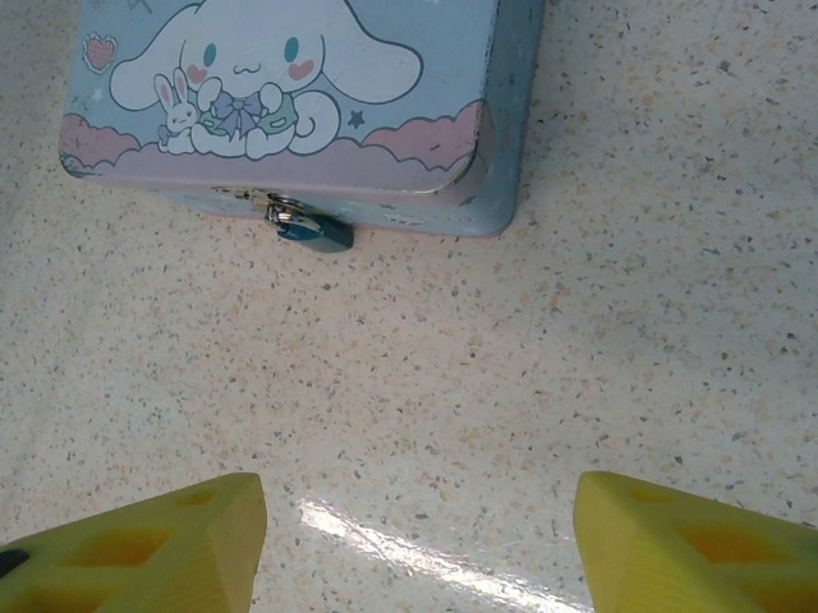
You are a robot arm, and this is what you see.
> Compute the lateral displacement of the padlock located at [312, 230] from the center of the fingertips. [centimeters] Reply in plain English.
With respect to the gripper tips, the lateral displacement of the padlock located at [312, 230] is 4.3 centimeters to the left.
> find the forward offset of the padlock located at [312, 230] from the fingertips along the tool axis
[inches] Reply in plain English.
The padlock located at [312, 230] lies ahead of the gripper tips, along the gripper axis, by 5.3 inches.
